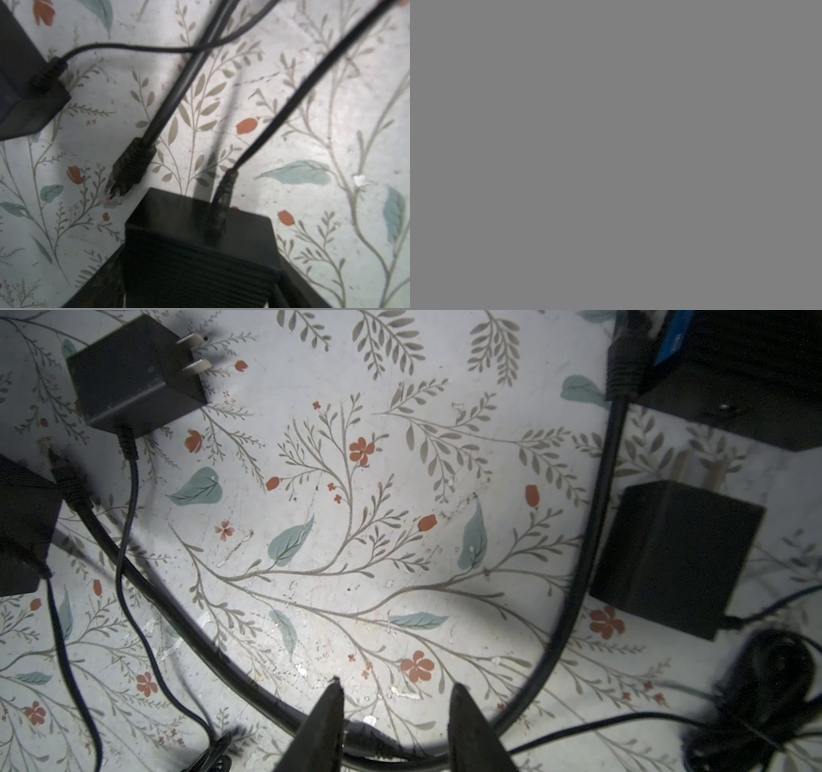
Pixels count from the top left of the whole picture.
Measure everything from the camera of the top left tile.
Please give distance of the floral mat at (322,106) from the surface at (136,179). Answer: Looks like 3.5 in.
How far does the camera sit from the plug at (132,162)? Answer: Maybe 3.1 in.
Determine whether the floral mat at (322,106) is located at a distance greater than 6 in from the camera. Answer: No
From this vantage point, how far off is the surface at (136,179)? Answer: Roughly 3.4 in.
distance the surface at (330,239) and the plug at (132,162) Answer: That's roughly 4.1 in.
